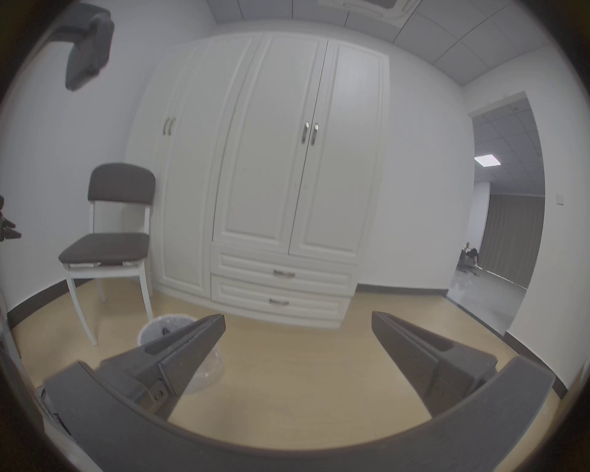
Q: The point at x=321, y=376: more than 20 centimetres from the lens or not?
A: Yes.
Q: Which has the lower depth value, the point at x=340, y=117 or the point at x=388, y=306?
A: The point at x=340, y=117.
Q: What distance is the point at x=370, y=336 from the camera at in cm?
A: 85.4 centimetres.
